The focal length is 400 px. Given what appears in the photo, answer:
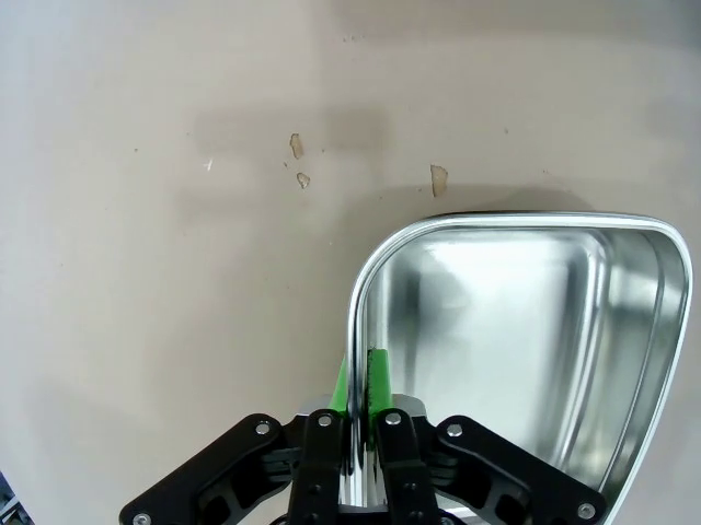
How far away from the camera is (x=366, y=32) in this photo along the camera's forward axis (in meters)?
0.14

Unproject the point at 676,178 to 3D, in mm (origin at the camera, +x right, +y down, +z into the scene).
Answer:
(158, -43, 143)

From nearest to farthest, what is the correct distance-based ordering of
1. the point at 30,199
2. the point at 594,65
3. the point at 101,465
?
the point at 594,65
the point at 30,199
the point at 101,465

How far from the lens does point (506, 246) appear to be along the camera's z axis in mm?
154

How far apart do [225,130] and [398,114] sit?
0.07 metres

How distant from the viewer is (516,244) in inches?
6.07

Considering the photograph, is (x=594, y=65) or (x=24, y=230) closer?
(x=594, y=65)

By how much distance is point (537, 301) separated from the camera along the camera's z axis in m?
0.16

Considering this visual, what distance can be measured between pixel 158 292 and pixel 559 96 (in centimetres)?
19.6

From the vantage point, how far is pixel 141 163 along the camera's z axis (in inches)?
6.07

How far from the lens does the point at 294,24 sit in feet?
0.45

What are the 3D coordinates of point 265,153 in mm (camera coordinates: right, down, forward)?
(-34, -46, 152)

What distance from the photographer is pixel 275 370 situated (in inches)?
6.85

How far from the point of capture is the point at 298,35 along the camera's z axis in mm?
139

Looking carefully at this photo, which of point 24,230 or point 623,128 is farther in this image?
point 24,230

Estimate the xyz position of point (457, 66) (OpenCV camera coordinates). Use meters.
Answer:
(0.042, -0.080, 0.139)

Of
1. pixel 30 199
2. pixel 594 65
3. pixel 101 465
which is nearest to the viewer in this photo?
pixel 594 65

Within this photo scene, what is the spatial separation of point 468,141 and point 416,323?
7.7cm

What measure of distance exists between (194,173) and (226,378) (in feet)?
0.31

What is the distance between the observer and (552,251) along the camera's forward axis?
154mm

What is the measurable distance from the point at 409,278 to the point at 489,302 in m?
0.04

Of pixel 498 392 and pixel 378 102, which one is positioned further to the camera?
pixel 498 392
